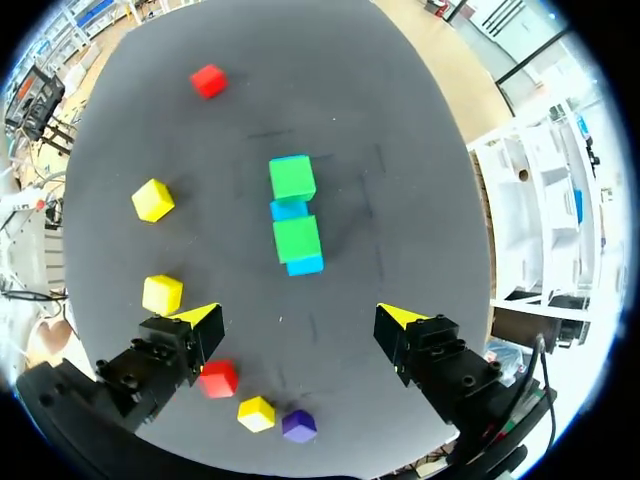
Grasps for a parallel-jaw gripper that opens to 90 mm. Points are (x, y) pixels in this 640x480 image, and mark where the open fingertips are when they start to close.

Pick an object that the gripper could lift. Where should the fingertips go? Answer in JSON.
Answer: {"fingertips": [[264, 246], [324, 234]]}

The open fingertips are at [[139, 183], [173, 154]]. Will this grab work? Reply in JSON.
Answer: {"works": false, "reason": "misses"}

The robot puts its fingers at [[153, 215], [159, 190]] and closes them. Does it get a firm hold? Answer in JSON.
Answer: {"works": false, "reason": "too_narrow"}

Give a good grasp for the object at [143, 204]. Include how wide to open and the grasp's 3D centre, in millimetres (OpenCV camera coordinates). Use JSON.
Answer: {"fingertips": [[149, 231], [164, 175]], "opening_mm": 62, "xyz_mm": [-162, -33, 183]}

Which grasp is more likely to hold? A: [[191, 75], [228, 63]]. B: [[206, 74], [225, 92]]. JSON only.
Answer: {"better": "B", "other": "misses"}

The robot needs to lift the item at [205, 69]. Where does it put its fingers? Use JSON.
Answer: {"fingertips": [[192, 98], [226, 75]]}

